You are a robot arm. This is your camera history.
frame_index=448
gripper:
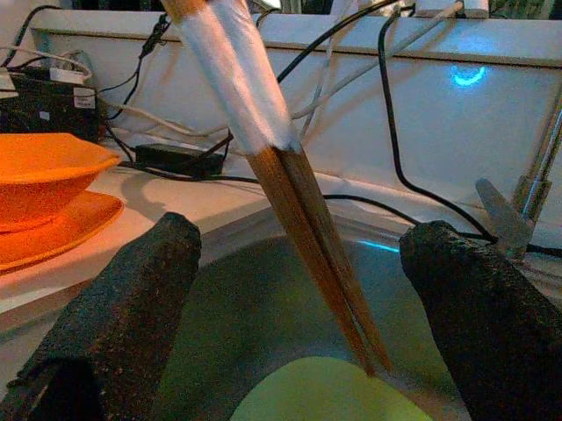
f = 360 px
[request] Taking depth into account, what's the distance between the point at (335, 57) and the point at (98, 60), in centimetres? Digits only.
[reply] 46.9
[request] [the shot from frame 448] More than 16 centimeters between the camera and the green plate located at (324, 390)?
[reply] Yes
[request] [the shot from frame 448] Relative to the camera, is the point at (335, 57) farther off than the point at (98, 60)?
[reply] No
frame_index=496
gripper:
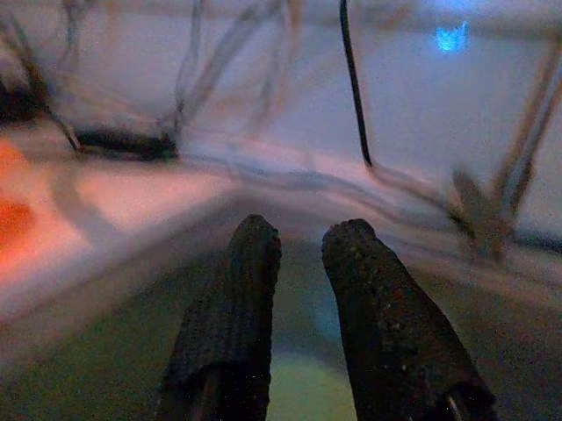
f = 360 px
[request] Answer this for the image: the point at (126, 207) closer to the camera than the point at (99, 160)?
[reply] Yes
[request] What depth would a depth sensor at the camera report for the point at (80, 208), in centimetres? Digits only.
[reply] 32.7
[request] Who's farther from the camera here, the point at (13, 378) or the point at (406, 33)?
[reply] point at (406, 33)
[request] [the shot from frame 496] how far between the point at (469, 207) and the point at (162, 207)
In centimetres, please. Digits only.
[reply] 27.9
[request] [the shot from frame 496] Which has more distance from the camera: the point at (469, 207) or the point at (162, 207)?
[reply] point at (162, 207)
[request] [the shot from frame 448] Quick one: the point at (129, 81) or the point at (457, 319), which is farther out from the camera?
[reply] point at (129, 81)
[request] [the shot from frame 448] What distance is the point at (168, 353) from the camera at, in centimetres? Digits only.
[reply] 7.4
